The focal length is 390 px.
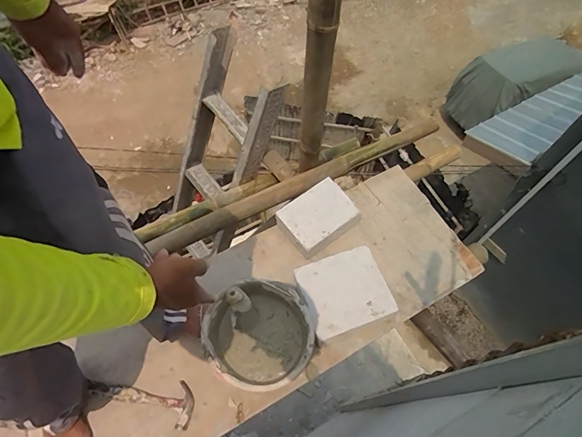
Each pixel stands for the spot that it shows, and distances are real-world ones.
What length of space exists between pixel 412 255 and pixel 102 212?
2.755 ft

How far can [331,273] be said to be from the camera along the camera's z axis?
3.303ft

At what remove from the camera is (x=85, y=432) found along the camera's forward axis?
91.4 cm

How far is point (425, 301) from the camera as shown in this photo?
1038 mm

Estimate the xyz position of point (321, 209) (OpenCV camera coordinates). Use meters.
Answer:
(0.091, -0.026, 1.107)

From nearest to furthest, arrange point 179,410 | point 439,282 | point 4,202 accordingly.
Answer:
point 4,202, point 179,410, point 439,282

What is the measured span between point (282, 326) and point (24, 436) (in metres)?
0.627

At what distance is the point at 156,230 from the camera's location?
132.1 cm

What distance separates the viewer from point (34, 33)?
49.9 centimetres

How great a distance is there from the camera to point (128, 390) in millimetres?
952

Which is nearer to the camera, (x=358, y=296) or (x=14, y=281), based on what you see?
(x=14, y=281)

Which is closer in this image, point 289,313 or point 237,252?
point 289,313

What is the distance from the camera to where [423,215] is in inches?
45.34

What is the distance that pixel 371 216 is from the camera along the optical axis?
1177mm

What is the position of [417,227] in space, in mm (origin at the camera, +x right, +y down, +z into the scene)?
(385, 26, 1143)

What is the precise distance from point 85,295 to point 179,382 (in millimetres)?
701

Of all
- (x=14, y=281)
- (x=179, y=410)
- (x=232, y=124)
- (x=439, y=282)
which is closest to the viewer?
(x=14, y=281)

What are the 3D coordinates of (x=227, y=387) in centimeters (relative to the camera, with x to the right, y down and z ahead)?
(-15.2, 41.3, 95.7)

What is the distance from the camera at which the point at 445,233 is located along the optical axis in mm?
1122

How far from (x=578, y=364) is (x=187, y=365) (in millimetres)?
840

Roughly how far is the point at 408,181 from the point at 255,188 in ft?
1.773

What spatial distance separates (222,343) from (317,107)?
62.7cm

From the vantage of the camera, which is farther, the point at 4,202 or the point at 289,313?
the point at 289,313
